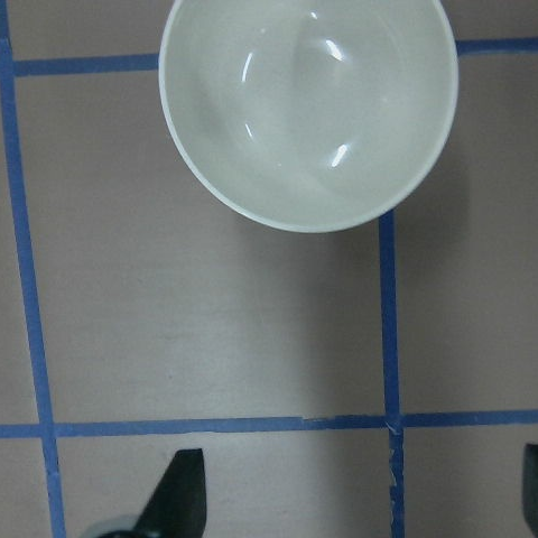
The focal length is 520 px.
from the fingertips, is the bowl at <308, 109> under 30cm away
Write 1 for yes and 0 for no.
1
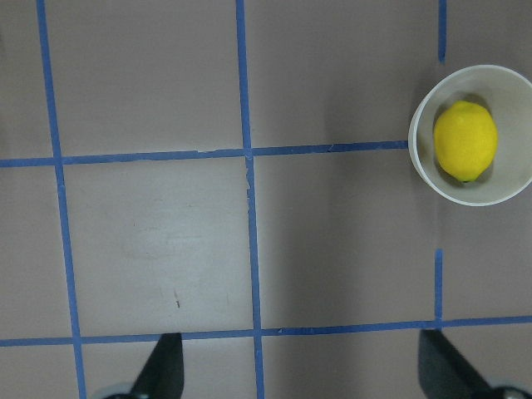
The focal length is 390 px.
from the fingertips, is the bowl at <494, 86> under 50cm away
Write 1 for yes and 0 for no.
1
